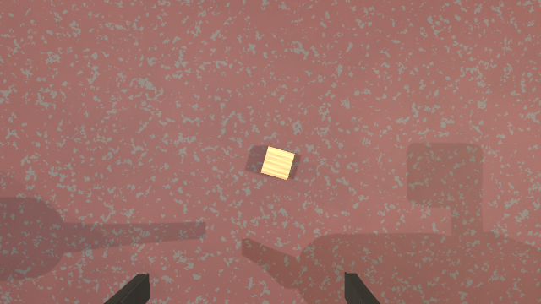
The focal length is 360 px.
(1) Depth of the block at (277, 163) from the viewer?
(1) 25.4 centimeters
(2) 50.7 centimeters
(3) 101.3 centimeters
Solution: 1
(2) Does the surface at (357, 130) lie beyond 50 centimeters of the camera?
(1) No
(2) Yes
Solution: 1
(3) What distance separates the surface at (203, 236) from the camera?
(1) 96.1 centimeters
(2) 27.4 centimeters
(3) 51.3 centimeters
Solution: 2
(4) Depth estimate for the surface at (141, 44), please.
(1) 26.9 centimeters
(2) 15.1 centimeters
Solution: 1
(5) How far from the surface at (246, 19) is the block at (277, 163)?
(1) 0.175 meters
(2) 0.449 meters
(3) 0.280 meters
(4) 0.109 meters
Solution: 4
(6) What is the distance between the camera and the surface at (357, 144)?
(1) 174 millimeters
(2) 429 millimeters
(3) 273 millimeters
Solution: 3
